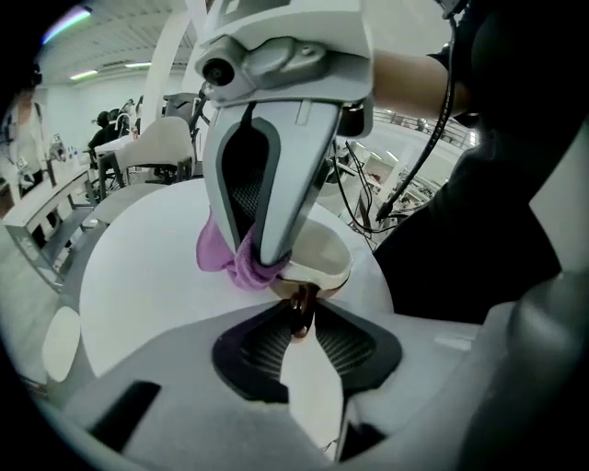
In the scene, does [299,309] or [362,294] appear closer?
[299,309]

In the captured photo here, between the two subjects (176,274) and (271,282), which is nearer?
(271,282)

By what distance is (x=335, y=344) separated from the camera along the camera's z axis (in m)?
0.06

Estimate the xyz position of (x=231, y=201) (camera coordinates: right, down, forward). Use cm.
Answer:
(-5.2, -2.5, 10.1)

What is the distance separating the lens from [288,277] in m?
0.10

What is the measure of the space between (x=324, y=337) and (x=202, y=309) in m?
0.13

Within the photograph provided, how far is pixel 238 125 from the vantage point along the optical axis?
0.265 ft

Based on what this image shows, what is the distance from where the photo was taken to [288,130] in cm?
7.2

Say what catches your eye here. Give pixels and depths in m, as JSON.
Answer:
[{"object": "cloth", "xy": [231, 263], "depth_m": 0.116}]

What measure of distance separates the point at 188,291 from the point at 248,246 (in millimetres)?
108

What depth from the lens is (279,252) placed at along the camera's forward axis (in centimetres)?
9.8

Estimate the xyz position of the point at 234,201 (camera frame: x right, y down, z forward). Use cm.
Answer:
(-5.0, -2.5, 10.2)

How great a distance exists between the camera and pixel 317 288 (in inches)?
3.82

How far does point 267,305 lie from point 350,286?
0.580 feet

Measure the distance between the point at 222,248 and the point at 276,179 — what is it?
0.08 metres

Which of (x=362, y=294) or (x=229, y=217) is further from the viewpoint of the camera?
(x=362, y=294)

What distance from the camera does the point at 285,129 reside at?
7.3 cm

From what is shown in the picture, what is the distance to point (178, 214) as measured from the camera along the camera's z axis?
206mm
